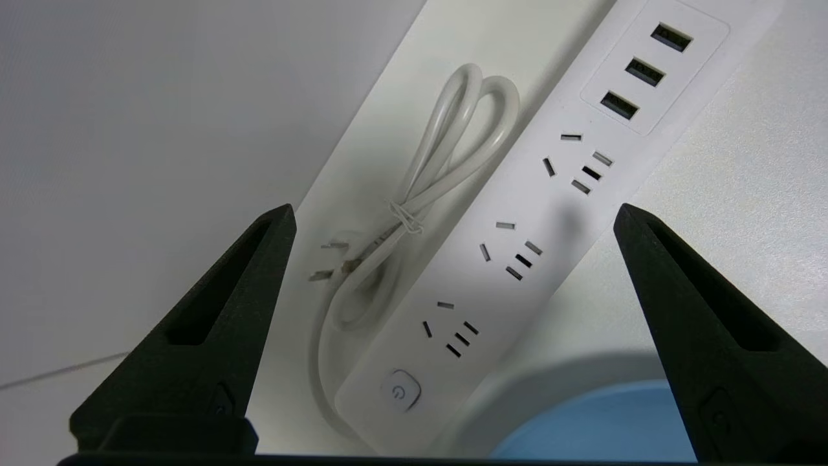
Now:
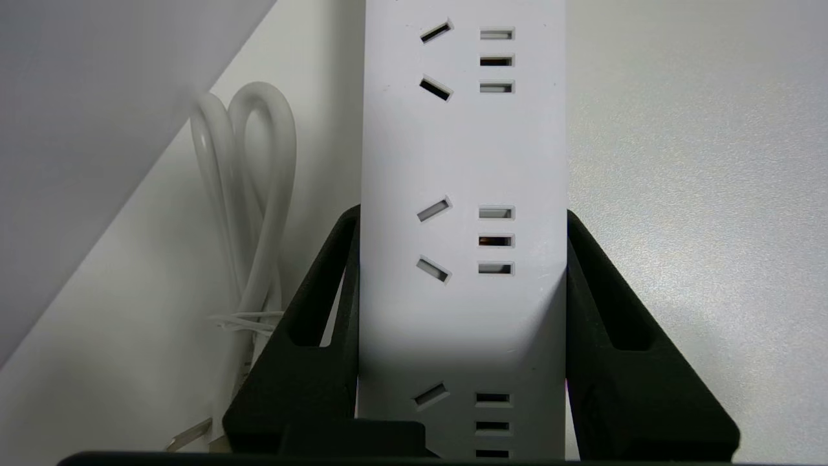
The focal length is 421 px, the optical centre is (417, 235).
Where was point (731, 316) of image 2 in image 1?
[786, 265]
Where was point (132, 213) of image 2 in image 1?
[319, 192]
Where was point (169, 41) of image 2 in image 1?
[344, 76]
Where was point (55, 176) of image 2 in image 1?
[281, 169]
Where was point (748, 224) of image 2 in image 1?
[808, 185]
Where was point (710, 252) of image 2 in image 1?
[767, 210]
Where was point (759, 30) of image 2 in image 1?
out of view
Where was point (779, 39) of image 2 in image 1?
out of view
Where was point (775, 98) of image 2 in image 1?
out of view
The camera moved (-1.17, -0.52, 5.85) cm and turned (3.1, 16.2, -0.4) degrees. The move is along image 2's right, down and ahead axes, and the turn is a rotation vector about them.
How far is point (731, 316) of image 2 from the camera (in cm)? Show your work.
In image 1: (786, 265)
Lens distortion: small
Corrected for the turn = (786, 265) rotated by (-3.1, -16.2, 0.4) degrees = (615, 283)
Disparity in x = 615 - 731 = -116 px
Pixels from centre = 615 - 417 = 198 px
Depth = (focal length * move right - pixels from centre * move ahead) / disparity = (421 * (-1.17) - 198 * 5.85) / (-116) = (-492.57 - 1158.3) / (-116) = -1650.87 / (-116) = 14.2 cm
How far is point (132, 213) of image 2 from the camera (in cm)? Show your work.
In image 1: (319, 192)
Lens distortion: small
Corrected for the turn = (319, 192) rotated by (-3.1, -16.2, 0.4) degrees = (182, 210)
Disparity in x = 182 - 132 = 50 px
Pixels from centre = 182 - 417 = -235 px
Depth = (focal length * move right - pixels from centre * move ahead) / disparity = (421 * (-1.17) - (-235) * 5.85) / 50 = (-492.57 - (-1374.75)) / 50 = 882.18 / 50 = 17.6 cm
